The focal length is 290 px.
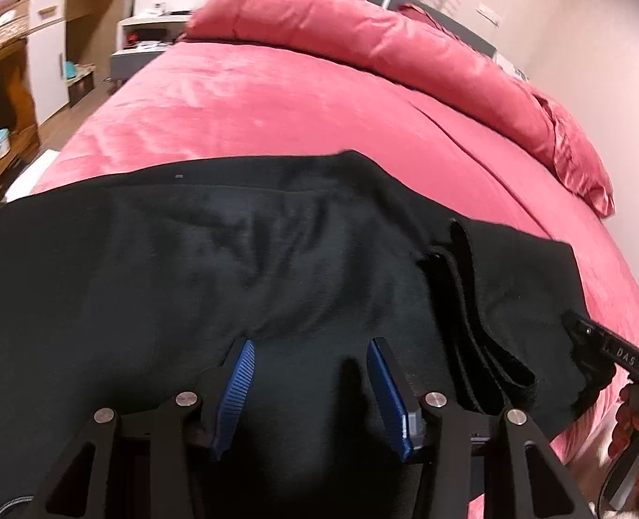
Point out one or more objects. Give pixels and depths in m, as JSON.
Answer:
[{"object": "black pants", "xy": [221, 267], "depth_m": 0.146}]

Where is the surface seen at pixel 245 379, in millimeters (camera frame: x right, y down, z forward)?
(-28, 46, 101)

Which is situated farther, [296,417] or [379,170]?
[379,170]

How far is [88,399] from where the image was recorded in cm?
8.3

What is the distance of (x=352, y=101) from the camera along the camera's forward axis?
1.287 feet

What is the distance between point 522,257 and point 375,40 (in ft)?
1.959

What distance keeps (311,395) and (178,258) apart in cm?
9.6

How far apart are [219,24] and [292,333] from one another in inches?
26.96

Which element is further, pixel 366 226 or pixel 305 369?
pixel 366 226

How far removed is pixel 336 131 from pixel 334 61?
0.423 m

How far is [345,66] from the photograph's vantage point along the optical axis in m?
0.567

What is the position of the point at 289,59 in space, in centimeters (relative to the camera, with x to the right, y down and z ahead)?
(-5.8, -40.5, 48.1)

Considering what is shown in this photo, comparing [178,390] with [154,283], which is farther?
[154,283]

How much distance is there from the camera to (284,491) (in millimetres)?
91

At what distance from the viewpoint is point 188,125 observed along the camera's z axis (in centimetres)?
25.0

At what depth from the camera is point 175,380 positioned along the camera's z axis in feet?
0.347

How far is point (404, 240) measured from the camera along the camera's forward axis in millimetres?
197

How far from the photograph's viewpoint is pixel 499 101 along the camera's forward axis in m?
0.614
